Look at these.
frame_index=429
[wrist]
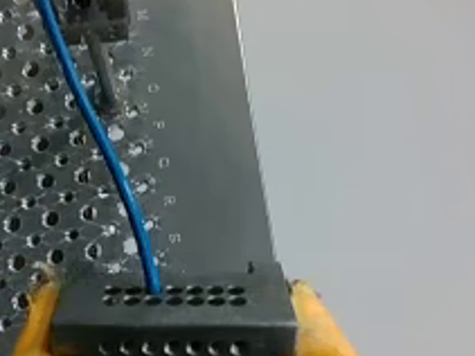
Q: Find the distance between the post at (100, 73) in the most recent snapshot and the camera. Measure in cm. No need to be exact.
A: 31
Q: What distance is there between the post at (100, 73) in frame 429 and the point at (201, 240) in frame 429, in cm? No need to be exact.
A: 10
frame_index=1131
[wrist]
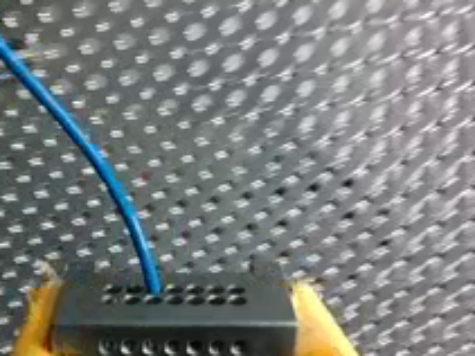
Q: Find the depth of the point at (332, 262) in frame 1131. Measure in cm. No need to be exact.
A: 42
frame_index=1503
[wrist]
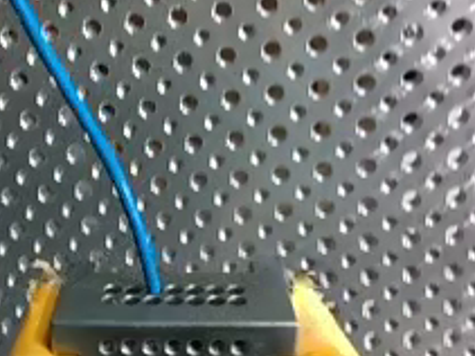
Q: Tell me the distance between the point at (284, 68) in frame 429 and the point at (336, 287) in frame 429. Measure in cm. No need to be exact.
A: 12
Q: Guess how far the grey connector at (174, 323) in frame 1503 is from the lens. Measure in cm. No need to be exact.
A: 12
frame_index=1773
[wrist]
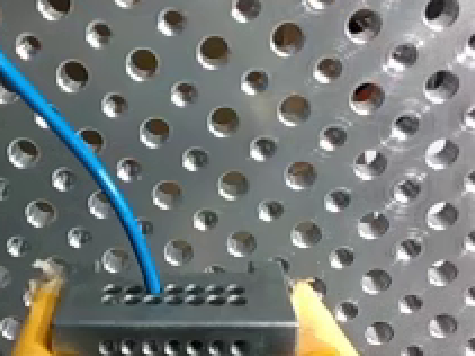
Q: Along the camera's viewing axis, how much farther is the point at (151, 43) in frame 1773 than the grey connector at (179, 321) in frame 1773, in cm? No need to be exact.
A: 7
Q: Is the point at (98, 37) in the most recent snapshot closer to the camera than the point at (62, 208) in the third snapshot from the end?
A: Yes.
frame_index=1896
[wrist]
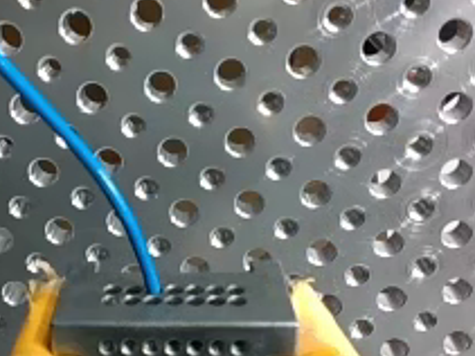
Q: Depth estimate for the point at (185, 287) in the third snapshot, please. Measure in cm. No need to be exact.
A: 13
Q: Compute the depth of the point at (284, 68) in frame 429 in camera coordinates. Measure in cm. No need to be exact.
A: 37
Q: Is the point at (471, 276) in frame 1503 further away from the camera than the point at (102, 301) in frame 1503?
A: Yes.
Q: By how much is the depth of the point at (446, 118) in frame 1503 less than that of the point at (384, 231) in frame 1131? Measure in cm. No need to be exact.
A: 10
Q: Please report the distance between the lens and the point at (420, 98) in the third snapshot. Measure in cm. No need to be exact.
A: 32
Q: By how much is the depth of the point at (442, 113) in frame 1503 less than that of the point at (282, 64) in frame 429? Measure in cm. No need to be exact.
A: 5
